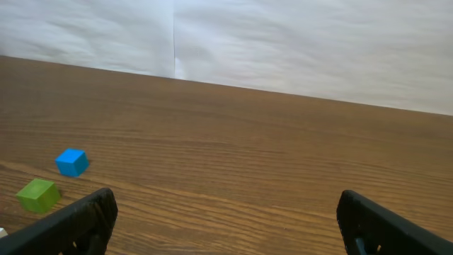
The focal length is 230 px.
the blue cube at column 72, row 162 lateral side vs the fingertips ... Left
gripper advance to level with the blue cube at column 72, row 162 ... 6.9 inches
the green cube at column 37, row 195 forward separation from the gripper tips along the tool axis ... 4.5 inches
lateral correction for the green cube at column 37, row 195 ... Left
